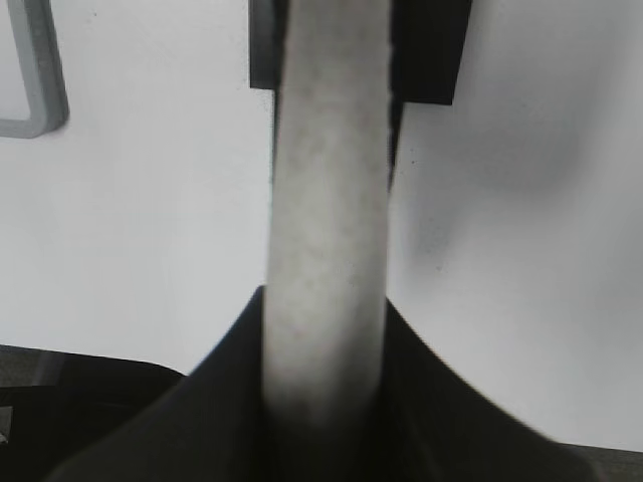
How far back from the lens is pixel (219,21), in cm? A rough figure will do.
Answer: About 19 cm.
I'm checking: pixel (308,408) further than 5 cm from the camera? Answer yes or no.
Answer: Yes.
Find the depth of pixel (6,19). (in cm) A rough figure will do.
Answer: About 19 cm.
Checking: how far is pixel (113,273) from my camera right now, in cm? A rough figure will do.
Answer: About 25 cm.
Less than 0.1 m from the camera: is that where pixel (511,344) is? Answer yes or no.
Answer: No.
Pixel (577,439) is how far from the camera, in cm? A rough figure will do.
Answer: About 29 cm.
